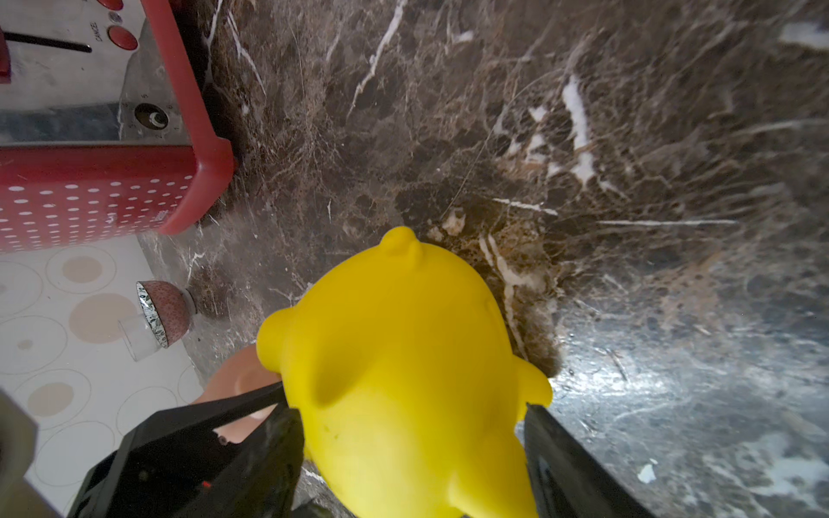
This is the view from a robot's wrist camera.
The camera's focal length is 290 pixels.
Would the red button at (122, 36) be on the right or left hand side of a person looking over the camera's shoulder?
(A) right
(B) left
(B)
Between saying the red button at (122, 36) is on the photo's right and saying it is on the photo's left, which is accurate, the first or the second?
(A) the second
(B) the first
(A)
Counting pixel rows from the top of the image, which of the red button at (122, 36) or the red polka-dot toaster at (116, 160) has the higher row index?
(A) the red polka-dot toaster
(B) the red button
(A)
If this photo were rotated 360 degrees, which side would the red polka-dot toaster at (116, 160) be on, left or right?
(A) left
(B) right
(A)
